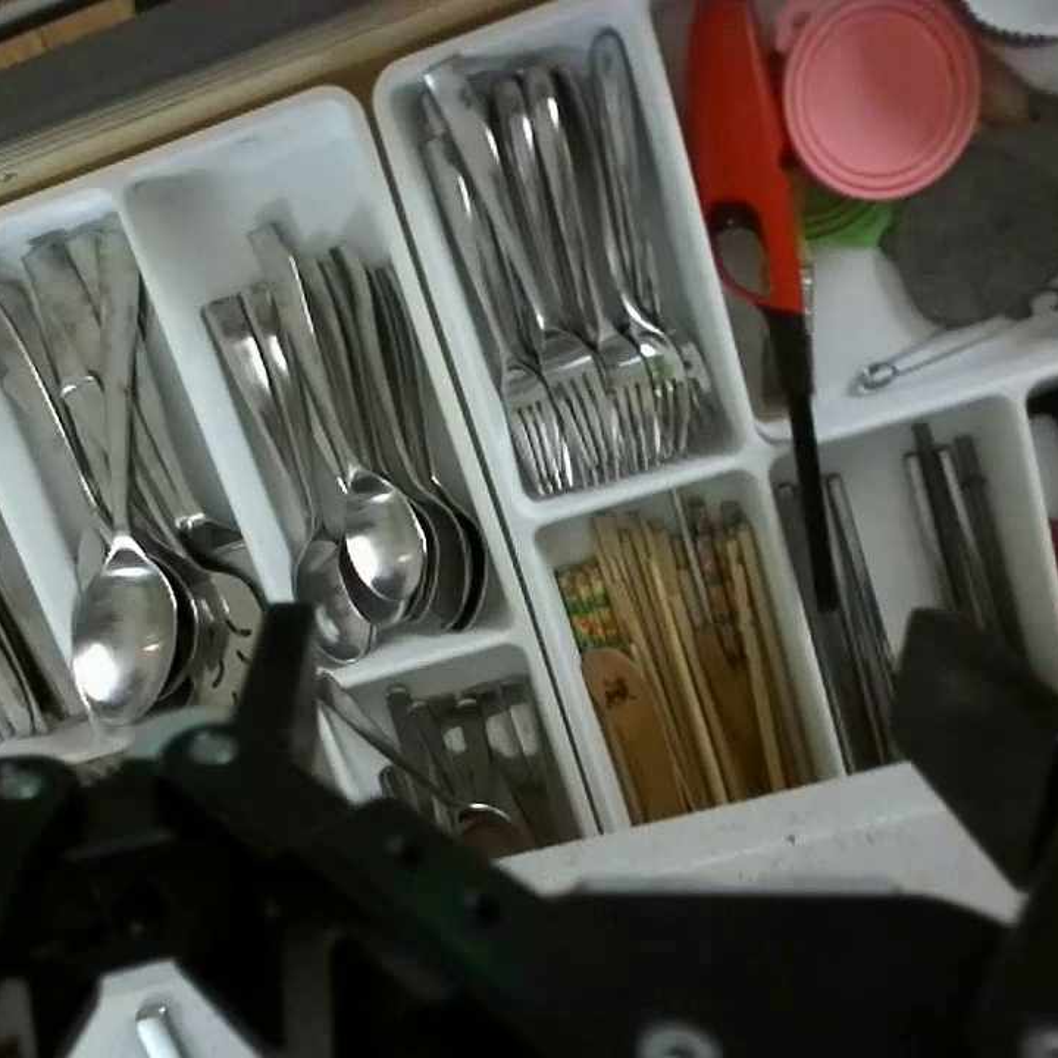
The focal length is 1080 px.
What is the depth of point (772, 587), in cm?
54.9
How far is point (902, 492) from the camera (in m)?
0.551
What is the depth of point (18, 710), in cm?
62.2
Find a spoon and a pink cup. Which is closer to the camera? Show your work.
Spoon: at (130, 597), depth ≈ 56.5 cm
Pink cup: at (880, 97), depth ≈ 48.3 cm
Depths: 48.3 < 56.5
Closer: pink cup
